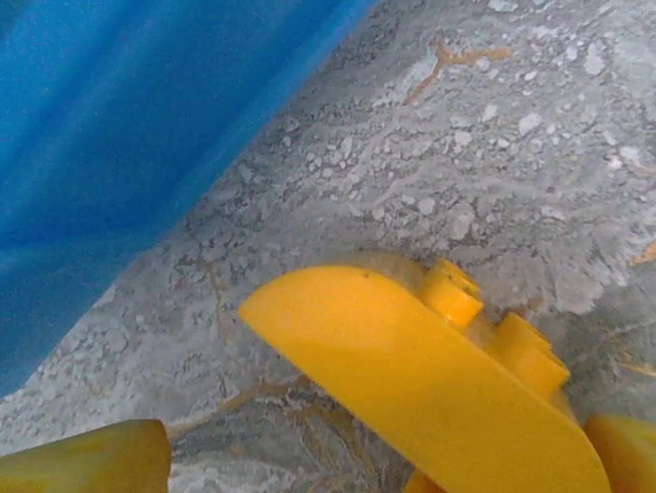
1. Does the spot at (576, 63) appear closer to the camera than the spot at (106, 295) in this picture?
yep
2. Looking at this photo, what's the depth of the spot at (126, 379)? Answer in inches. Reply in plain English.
The distance from the camera to the spot at (126, 379) is 4.8 inches.
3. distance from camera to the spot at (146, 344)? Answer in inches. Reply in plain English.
The camera sees the spot at (146, 344) at a depth of 4.7 inches.
